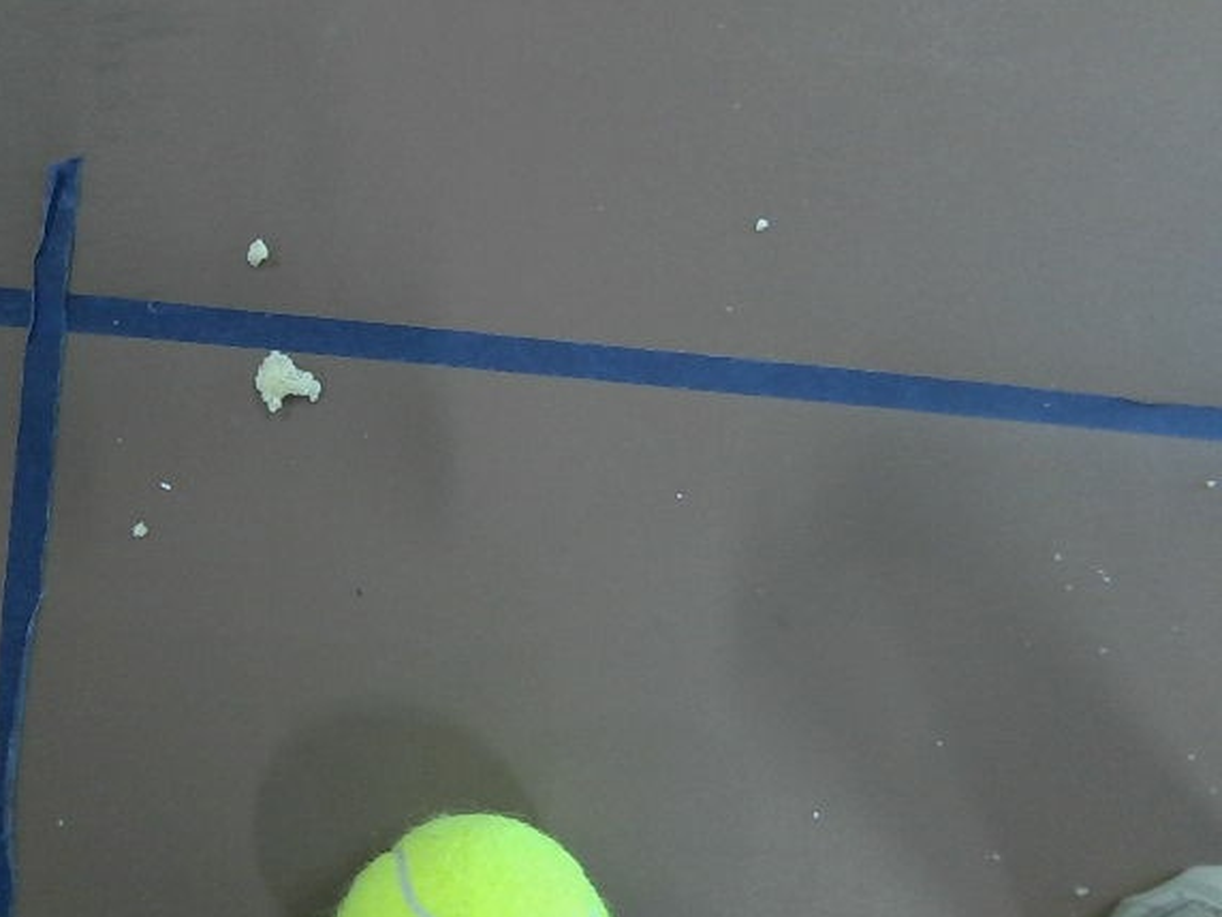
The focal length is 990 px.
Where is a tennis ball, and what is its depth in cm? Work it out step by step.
Position in the image: (479, 881)
Edges: (353, 882), (590, 882)
Span in pixels = 590 - 353 = 237 px
Actual span: about 5.6 cm
Depth = focal length * actual span / span in pixels = 990 * 5.6 / 237 = 23.4 cm
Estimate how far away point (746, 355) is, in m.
0.273
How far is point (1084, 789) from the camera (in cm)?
28.3
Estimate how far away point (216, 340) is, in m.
0.261
